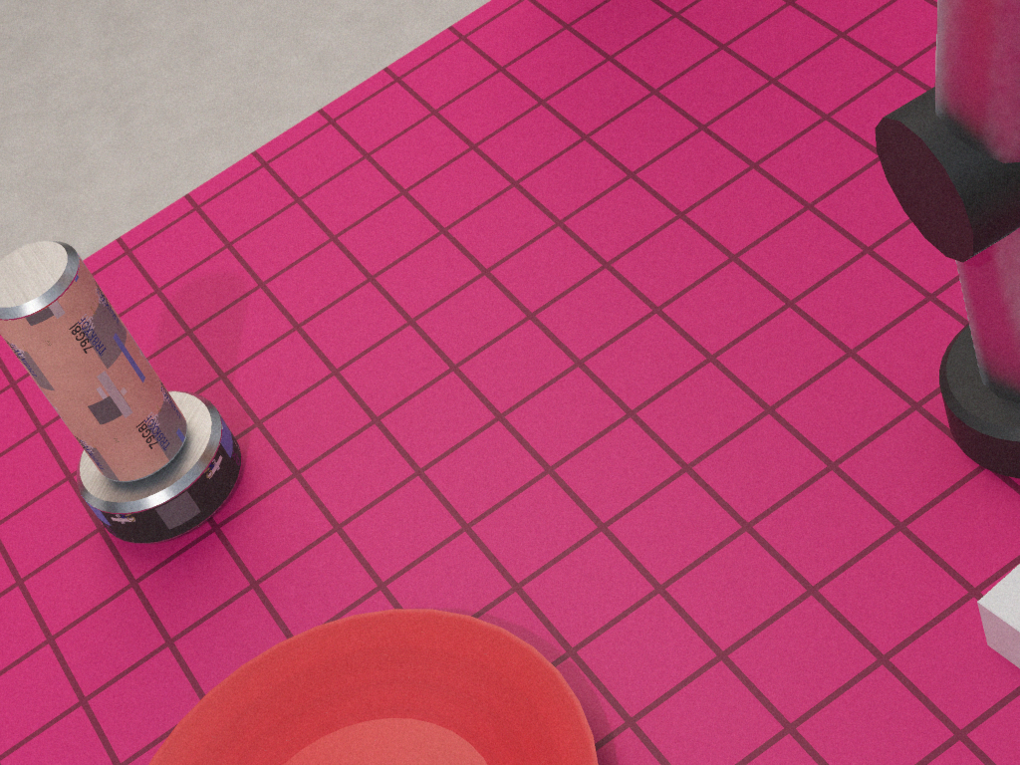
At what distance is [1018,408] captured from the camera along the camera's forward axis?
0.869 metres

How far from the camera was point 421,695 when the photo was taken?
2.953 feet

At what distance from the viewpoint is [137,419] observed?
0.990 meters

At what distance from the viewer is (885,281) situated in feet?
3.269

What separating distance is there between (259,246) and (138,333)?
90 millimetres

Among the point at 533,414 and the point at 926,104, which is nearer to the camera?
the point at 926,104

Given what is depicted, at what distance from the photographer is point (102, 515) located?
1.025 m

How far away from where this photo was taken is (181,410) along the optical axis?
3.432 feet

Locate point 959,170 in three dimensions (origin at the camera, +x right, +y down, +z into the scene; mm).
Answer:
(176, -83, 756)

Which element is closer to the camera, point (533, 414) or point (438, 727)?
point (438, 727)

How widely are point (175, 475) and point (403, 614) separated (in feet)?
0.554

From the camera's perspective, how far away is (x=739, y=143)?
3.624ft

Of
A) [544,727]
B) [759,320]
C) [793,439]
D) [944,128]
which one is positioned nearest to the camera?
[944,128]

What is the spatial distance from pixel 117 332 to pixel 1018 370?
1.434ft

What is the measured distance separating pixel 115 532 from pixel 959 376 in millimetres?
450

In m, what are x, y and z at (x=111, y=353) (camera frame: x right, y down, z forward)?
(-0.199, -0.015, 0.964)

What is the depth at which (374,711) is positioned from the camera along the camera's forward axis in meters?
0.906
